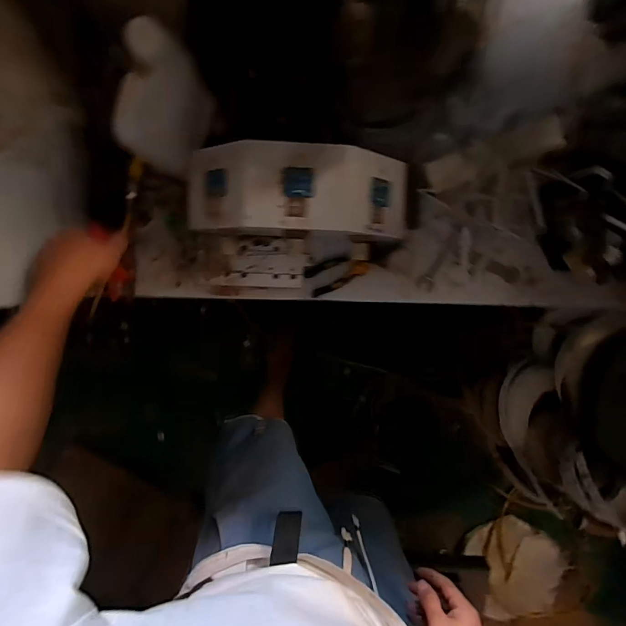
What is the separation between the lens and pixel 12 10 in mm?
478

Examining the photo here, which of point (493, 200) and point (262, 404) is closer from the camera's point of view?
point (493, 200)

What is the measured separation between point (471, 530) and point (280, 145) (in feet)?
4.94

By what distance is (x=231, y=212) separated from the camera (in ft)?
1.75

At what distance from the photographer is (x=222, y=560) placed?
1.394 ft

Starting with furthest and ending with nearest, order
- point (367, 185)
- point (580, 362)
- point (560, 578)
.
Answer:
1. point (560, 578)
2. point (580, 362)
3. point (367, 185)

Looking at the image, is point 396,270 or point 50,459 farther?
point 50,459

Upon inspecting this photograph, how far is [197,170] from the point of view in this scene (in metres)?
0.56

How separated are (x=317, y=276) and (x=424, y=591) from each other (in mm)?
515

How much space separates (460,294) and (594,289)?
241mm

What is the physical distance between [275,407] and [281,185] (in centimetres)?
73.7

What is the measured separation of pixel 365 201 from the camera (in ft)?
1.79

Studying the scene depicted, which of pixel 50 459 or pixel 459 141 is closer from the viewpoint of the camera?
pixel 459 141

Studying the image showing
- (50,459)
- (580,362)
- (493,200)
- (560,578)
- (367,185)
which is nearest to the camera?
(367,185)

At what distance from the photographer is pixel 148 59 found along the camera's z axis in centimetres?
45.2

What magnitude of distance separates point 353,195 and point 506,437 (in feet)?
2.48

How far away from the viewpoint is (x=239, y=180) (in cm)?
52.6

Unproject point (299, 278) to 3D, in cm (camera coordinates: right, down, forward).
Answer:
(-2.6, -6.5, 67.1)

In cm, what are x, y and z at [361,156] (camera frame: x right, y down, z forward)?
(7.0, -22.7, 52.2)

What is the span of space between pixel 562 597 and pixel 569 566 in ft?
0.43

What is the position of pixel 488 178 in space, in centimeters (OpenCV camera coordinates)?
(30.4, -23.3, 62.6)

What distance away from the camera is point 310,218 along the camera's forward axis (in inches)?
21.21

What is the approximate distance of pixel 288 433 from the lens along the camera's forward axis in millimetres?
800
